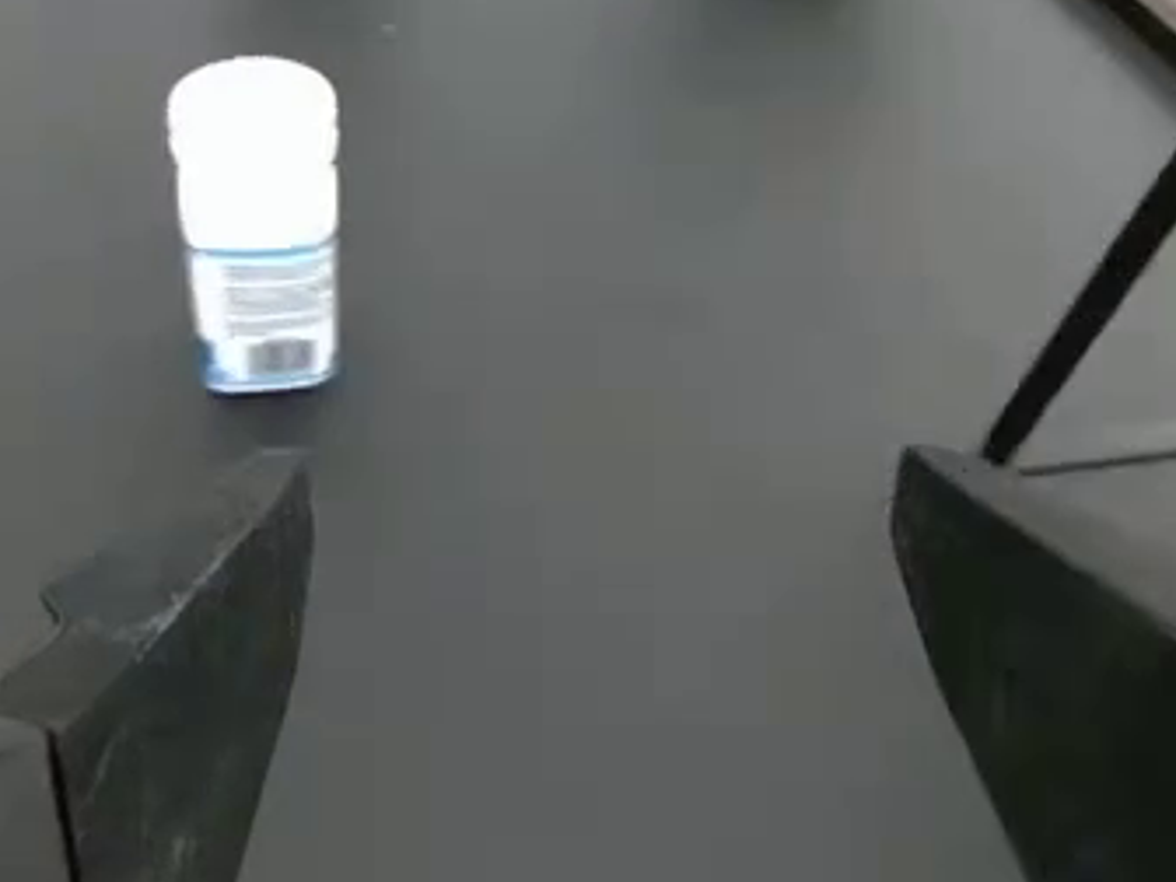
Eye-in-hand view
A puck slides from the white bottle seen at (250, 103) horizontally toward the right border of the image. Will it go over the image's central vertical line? Yes
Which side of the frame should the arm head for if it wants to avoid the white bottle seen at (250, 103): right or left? Right
